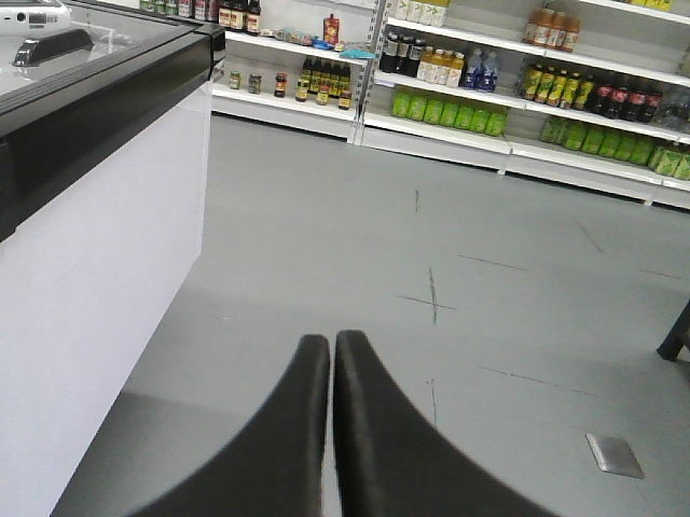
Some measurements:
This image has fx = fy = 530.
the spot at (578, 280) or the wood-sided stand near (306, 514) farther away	can't see any wood-sided stand
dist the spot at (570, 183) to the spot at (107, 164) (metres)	3.1
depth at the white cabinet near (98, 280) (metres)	0.7
